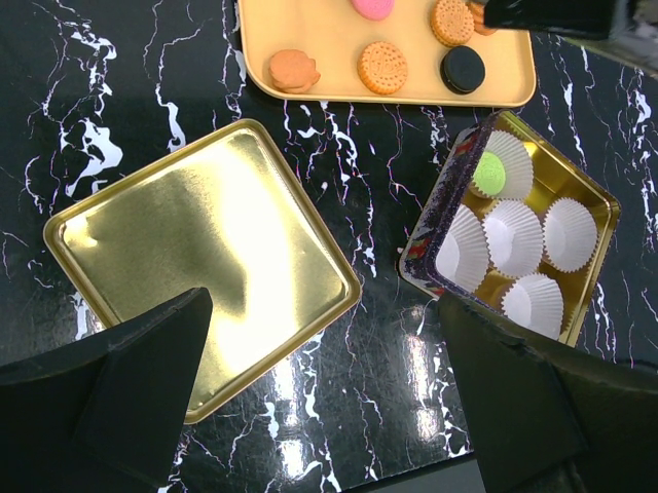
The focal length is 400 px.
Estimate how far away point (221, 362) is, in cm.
30.5
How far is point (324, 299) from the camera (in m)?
0.336
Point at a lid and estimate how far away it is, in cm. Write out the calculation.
Position in the image: (195, 256)
Edge pixels: (143, 168), (274, 365)
Size in pixels = √((274 − 143)² + (365 − 168)²) = 237 px
Actual size ≈ 17.9 cm
Depth = focal length × actual size / size in pixels = 400 × 17.9 / 237 = 30.2 cm
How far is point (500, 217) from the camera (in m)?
0.368
